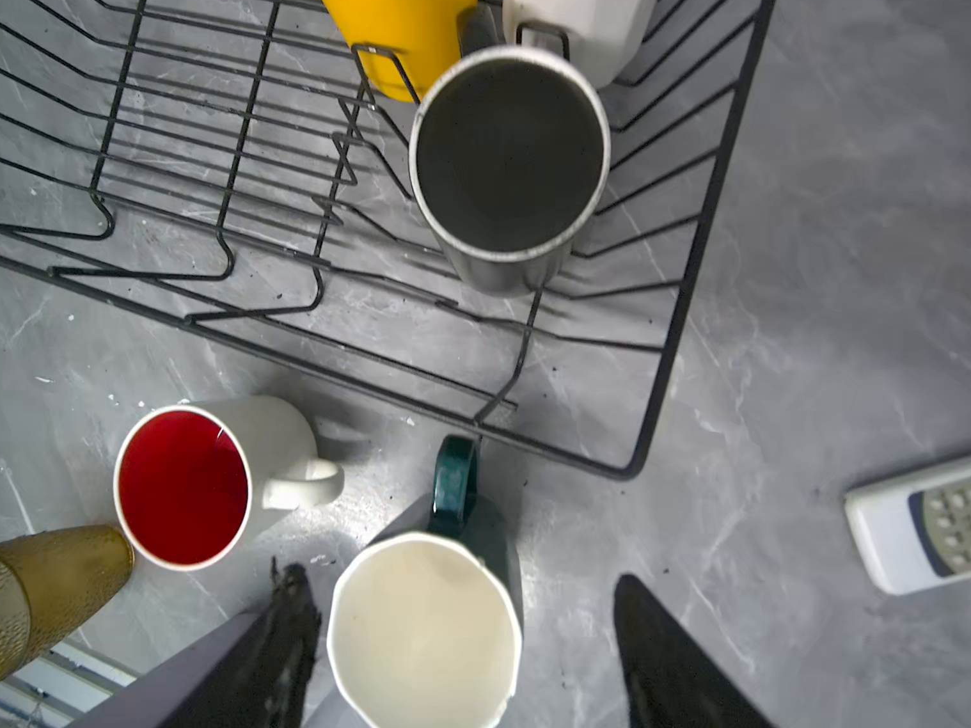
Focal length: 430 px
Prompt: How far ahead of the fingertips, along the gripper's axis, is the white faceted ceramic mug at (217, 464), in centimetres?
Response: 17.8

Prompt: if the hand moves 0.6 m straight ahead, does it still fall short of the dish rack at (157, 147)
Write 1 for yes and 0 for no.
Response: 0

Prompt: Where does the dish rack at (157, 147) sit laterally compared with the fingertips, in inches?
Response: 9.1 left

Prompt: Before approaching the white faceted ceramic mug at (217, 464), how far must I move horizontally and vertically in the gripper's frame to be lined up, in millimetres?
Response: 170 left, 117 down

